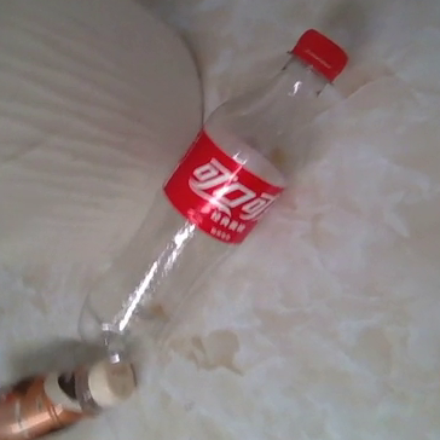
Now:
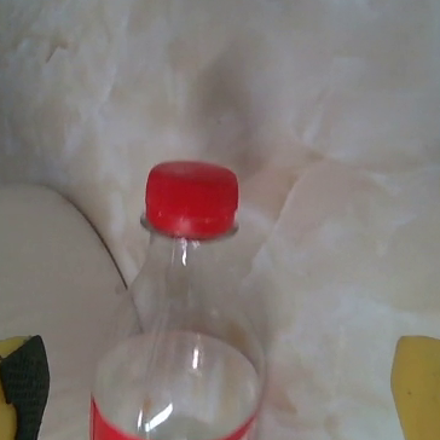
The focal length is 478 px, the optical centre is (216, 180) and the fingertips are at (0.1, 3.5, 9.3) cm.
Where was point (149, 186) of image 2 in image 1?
[304, 36]
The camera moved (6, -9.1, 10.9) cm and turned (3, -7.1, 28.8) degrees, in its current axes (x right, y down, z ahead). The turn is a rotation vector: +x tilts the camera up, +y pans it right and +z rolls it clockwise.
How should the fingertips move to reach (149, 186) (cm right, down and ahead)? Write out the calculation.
Same point in image 1: (304, 36)
Lens distortion: small
With the camera's turn undone = (304, 36) rotated by (-3, 7.1, -28.8) degrees = (287, 20)
Shift in y = 20 - 186 = -166 px
Pixels from centre = 20 - 180 = -160 px
Depth = (focal length * move down - pixels from centre * move ahead) / shift = (478 * (-9.1) - (-160) * 10.9) / (-166) = (-4349.8 - (-1744)) / (-166) = -2605.8 / (-166) = 15.7 cm
Right of the camera = (x - centre x) * depth / focal length = (149 - 216) * 15.7 / 478 = -2.2 cm
Down from the camera = (y - centre y) * depth / focal length = (186 - 180) * 15.7 / 478 = 0.2 cm
Offset = (right, down, depth) - fingertips = (-2.2, 0.2, 15.7) - (0.1, 3.5, 9.3) = (-2.3, -3.3, 6.4) cm
Between the fingers? no
